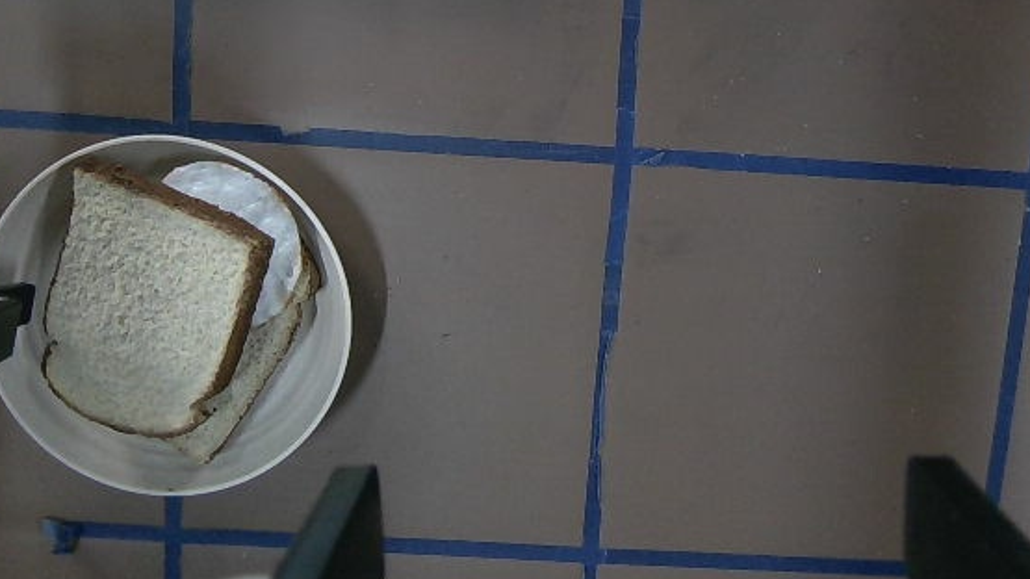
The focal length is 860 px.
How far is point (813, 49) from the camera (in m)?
0.478
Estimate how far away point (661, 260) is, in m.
0.490
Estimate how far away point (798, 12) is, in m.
0.475
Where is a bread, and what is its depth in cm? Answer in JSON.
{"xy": [154, 288], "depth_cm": 44.3}
